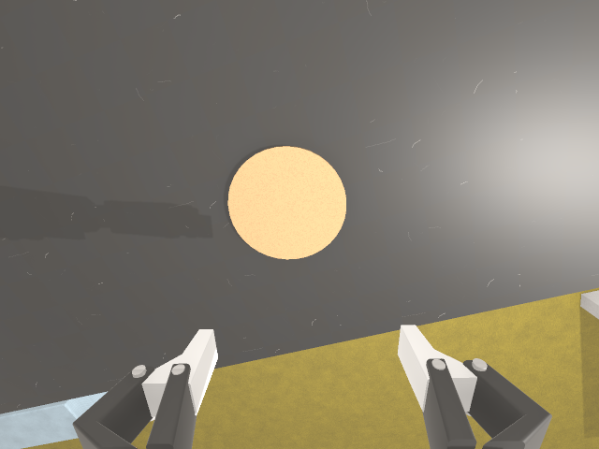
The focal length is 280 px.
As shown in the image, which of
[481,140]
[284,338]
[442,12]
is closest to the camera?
[442,12]

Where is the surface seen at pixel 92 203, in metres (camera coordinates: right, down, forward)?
(-0.171, -0.017, 0.227)

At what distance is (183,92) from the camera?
194 mm

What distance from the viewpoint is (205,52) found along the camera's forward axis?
0.604 feet

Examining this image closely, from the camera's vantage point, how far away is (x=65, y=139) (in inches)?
8.20

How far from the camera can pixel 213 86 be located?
192 millimetres

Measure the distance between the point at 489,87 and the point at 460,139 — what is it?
36 millimetres

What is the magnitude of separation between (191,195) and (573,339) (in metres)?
1.614

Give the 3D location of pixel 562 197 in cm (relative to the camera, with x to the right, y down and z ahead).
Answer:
(20.5, -2.1, 21.4)

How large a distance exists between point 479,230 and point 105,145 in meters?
0.304

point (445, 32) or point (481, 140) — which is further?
point (481, 140)

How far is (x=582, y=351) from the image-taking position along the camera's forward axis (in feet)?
3.832

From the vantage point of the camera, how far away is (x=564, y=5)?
16.9 cm

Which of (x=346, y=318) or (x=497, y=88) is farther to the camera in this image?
(x=346, y=318)

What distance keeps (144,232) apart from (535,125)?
12.32 inches

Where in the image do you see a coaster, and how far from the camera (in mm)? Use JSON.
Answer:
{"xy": [287, 202], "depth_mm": 218}

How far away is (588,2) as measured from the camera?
16.8cm

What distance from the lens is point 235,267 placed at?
0.247 meters
